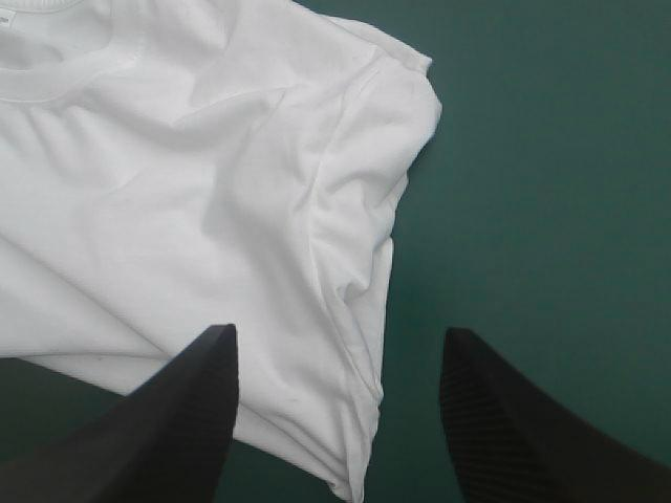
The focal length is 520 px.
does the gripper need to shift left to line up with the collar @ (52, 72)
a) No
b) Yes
b
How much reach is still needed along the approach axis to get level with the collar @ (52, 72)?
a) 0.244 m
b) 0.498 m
a
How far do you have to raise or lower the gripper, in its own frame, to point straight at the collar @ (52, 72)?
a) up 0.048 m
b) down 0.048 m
a
